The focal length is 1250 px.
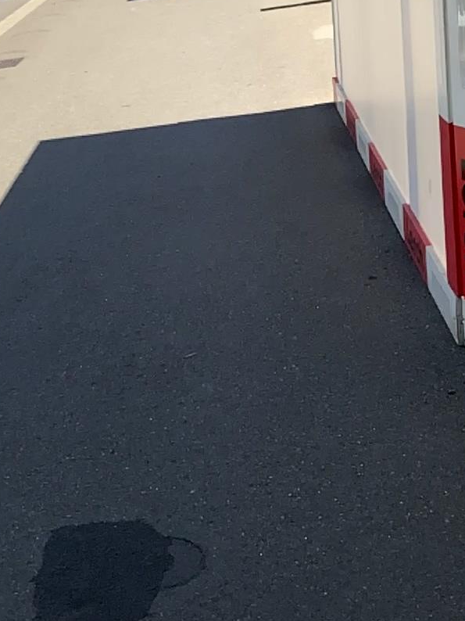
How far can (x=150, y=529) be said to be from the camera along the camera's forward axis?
2813mm

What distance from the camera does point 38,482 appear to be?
121 inches

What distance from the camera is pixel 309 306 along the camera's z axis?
405 centimetres

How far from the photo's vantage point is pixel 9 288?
4464 mm

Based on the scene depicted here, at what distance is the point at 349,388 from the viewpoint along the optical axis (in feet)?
11.3

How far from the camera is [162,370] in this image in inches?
144
